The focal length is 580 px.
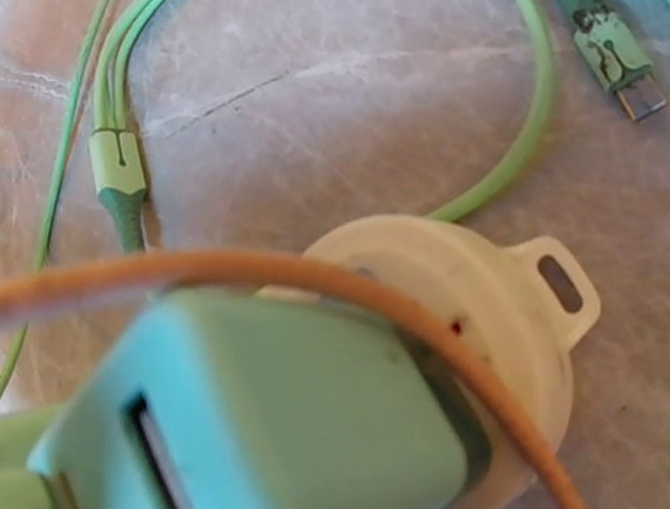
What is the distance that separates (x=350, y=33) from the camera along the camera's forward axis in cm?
12.9

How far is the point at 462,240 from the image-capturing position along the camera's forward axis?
0.275 ft

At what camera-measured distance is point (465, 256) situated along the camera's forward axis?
0.082 metres

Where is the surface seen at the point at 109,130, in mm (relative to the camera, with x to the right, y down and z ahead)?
(-66, -37, 156)

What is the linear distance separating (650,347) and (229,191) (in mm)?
101

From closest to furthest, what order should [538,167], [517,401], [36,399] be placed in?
[517,401], [538,167], [36,399]

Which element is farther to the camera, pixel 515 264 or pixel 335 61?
pixel 335 61

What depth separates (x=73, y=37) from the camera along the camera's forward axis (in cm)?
19.7

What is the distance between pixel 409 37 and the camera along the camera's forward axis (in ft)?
0.398

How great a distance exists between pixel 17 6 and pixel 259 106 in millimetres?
202

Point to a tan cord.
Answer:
(256, 266)

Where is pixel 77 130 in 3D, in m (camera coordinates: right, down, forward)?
(-0.091, -0.044, 0.183)

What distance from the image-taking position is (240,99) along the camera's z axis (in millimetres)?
144

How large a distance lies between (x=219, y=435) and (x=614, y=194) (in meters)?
0.084

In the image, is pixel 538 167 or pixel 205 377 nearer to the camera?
pixel 205 377

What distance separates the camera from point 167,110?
0.520ft

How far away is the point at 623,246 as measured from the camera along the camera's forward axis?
0.094 meters
